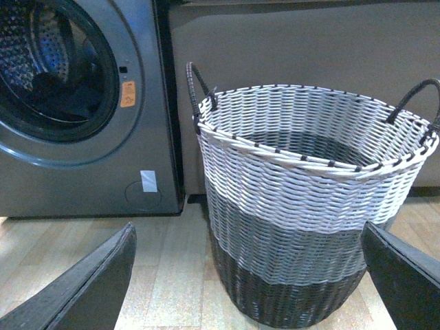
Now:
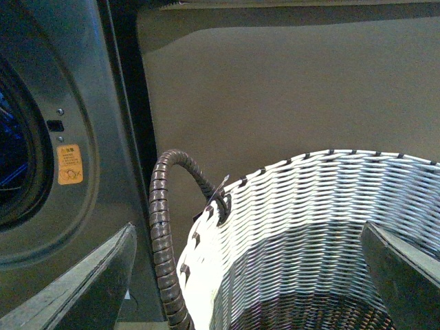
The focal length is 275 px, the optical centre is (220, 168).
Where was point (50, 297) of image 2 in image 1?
on the gripper
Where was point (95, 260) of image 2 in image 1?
on the gripper
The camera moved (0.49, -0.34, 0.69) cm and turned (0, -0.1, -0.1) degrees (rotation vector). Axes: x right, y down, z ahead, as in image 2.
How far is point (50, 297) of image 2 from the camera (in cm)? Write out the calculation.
Same point in image 1: it moves with the camera, so can't triangulate
Depth by eye ≈ 6.4 cm
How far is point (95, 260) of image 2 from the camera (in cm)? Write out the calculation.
Same point in image 1: it moves with the camera, so can't triangulate
Depth by eye ≈ 7.7 cm
